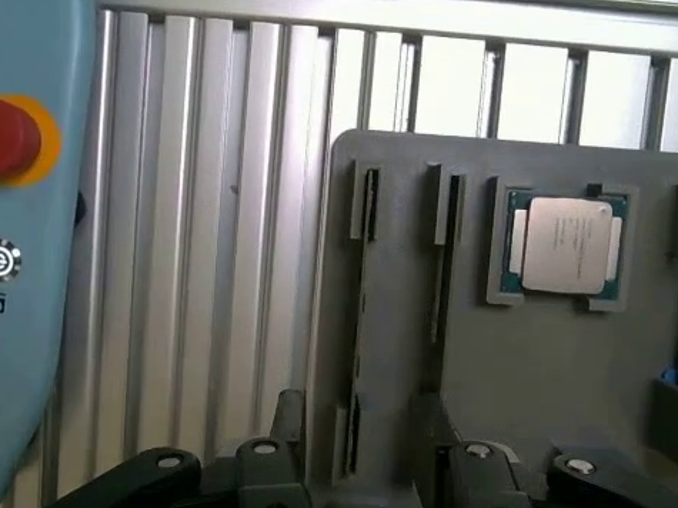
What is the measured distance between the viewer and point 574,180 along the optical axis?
0.875 feet

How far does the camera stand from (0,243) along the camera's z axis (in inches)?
8.76

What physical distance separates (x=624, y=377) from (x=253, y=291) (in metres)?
0.183

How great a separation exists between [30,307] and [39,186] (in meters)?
0.050

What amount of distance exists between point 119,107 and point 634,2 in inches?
9.79

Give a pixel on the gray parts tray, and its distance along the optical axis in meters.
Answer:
(540,373), 0.273 meters

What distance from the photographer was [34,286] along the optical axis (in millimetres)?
225

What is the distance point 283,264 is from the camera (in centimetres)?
27.1

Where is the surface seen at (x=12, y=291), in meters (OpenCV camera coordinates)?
(-0.135, 0.016, 0.225)

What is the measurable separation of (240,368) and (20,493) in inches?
5.02

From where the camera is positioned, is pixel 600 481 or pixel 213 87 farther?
pixel 213 87

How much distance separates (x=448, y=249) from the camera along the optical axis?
0.245m

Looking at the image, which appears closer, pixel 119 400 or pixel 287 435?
pixel 287 435

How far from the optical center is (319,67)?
0.880 feet

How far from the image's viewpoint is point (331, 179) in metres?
0.265

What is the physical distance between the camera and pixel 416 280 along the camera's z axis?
26.6cm

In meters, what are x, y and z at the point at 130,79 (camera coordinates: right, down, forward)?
(-0.099, -0.083, 0.261)
